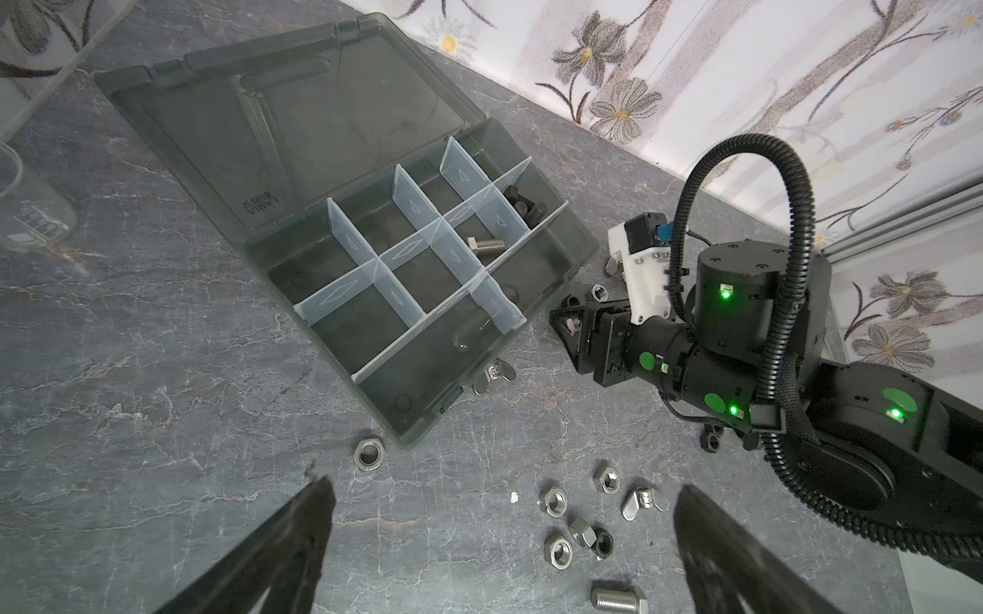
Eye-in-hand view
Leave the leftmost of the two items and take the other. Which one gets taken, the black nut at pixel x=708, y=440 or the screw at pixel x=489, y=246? The black nut.
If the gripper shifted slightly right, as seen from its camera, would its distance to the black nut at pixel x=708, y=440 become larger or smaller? Smaller.
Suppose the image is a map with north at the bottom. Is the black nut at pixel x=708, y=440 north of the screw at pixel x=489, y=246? Yes.
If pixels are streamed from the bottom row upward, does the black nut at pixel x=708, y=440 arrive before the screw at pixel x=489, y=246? Yes.
